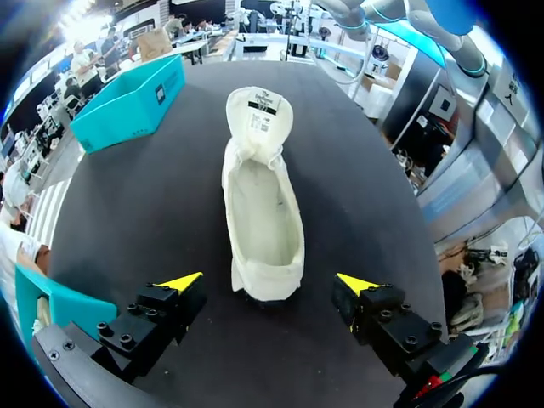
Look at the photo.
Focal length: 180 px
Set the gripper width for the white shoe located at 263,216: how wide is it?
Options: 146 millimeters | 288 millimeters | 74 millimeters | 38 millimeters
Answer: 74 millimeters
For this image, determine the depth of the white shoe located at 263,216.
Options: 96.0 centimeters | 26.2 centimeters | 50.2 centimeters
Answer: 26.2 centimeters
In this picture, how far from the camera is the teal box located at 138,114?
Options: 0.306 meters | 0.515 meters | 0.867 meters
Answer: 0.306 meters
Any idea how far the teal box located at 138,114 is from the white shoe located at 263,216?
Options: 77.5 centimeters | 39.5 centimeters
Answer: 39.5 centimeters
